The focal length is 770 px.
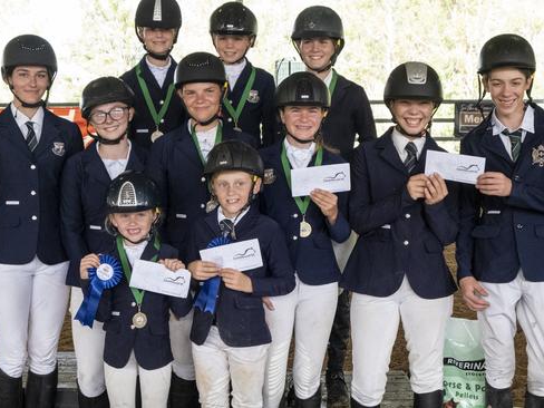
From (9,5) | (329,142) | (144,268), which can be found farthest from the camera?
(9,5)

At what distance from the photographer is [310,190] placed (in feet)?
10.6

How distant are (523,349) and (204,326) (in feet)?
8.75

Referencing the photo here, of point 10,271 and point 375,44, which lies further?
point 375,44

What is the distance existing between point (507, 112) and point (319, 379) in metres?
1.42

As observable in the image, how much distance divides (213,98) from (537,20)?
16612mm

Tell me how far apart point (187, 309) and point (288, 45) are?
14.5m

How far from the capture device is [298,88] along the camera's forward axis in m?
3.36

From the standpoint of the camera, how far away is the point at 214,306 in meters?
3.12

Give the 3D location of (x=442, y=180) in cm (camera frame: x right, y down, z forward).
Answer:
(68, -10, 308)

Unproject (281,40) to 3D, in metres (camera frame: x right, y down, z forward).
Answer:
(0.21, -3.70, 17.42)

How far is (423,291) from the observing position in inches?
125

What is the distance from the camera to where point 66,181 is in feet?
11.1

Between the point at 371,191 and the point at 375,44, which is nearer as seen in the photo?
the point at 371,191

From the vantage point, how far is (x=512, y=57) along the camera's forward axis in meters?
3.19

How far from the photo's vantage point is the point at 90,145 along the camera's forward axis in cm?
355

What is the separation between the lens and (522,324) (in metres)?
3.27

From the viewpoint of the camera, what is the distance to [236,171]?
3139 mm

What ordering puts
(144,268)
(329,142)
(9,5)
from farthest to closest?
(9,5), (329,142), (144,268)

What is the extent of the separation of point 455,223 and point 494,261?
9.1 inches

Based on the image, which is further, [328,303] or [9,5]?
[9,5]

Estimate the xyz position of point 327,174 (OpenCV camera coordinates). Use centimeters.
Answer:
(23, -12, 323)

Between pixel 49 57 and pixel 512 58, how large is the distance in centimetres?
205
